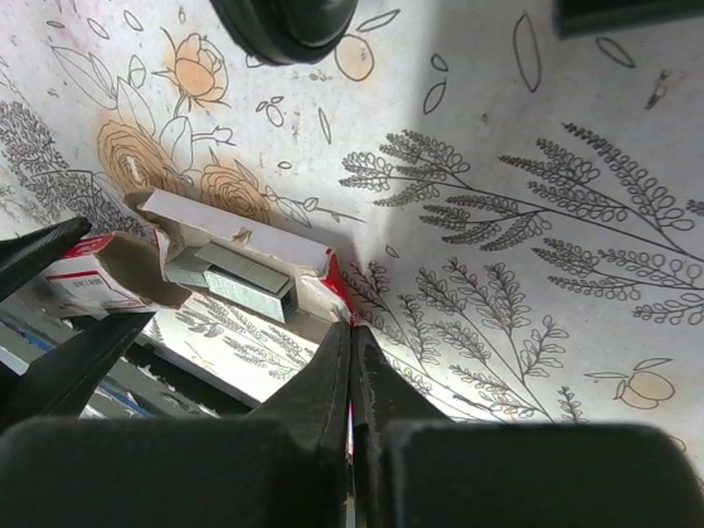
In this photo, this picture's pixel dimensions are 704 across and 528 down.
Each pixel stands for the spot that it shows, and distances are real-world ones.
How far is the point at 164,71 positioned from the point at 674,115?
118mm

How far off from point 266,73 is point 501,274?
0.237 ft

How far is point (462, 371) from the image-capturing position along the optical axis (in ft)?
0.470

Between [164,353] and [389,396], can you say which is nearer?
[389,396]

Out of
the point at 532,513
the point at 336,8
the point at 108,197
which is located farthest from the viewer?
the point at 108,197

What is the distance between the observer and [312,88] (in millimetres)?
112

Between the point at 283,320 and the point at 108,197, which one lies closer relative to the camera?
the point at 283,320

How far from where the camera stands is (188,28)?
11.9 cm

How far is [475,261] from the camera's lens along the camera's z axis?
117 millimetres

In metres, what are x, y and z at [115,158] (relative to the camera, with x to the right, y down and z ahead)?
(-0.081, -0.036, 0.169)

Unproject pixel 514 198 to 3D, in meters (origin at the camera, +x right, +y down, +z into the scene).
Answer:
(0.034, -0.014, 0.103)

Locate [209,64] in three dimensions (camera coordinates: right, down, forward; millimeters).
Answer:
(-35, -49, 123)

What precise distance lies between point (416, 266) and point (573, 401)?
55 mm

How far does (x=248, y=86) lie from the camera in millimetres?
120

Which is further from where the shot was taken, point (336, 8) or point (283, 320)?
point (283, 320)

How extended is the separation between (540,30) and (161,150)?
0.115 meters

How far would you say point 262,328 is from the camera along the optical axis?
0.613 feet

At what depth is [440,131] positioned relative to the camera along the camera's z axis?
0.334 ft

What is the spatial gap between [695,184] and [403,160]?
0.055m

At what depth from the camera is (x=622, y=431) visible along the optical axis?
3.3 cm

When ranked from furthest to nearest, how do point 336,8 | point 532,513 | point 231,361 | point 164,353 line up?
point 164,353 → point 231,361 → point 336,8 → point 532,513

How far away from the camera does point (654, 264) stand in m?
0.095

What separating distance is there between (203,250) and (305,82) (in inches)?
2.75
